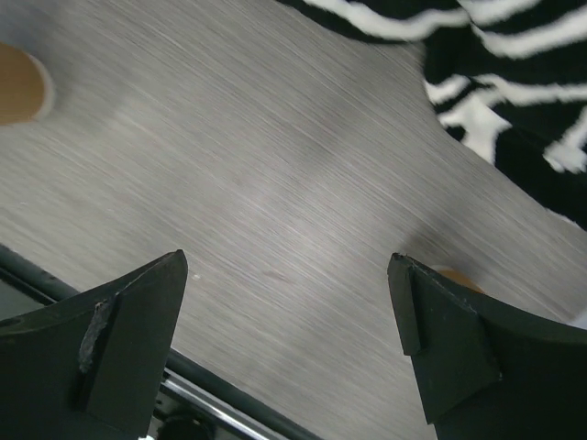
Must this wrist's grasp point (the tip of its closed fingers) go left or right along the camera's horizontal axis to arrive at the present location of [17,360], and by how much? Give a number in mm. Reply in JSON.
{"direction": "left", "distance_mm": 43}

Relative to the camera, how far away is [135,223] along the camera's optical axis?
0.370 m

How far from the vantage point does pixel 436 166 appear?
1.107 ft

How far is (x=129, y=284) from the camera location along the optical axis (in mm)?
103

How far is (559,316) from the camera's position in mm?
376

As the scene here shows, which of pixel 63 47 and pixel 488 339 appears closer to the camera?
pixel 488 339

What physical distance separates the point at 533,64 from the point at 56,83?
38.7 cm

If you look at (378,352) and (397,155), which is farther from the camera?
(378,352)

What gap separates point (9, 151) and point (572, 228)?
22.14 inches

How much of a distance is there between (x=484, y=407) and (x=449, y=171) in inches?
11.58

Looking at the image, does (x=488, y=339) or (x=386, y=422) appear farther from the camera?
(x=386, y=422)

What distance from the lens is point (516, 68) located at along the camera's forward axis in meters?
0.219

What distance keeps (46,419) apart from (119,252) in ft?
1.119

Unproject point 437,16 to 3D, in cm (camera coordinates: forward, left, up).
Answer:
(25.3, -10.2, 14.4)

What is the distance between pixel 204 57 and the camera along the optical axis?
320mm

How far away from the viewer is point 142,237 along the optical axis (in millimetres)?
375

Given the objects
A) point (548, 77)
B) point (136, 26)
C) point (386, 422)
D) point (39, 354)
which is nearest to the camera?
point (39, 354)

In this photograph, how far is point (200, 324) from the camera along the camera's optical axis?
40.2 cm

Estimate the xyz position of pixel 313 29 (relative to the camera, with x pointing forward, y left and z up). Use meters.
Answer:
(0.309, -0.016, 0.164)

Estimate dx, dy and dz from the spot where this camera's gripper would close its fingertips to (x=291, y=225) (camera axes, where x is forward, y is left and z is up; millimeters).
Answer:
(213, 1, 13)

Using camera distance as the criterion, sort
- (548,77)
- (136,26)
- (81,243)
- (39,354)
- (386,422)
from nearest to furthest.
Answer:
(39,354) → (548,77) → (136,26) → (81,243) → (386,422)

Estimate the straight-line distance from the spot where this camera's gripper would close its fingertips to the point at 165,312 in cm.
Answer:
5.1

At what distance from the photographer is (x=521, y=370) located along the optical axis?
65 millimetres

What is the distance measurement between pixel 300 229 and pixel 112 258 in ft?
0.673

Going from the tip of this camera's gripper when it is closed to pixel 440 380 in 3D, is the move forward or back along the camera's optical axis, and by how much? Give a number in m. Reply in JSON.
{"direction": "back", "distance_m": 0.050}

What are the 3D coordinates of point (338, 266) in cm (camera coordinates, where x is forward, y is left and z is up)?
(37.2, -4.5, -4.8)

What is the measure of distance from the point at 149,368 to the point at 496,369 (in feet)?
0.317
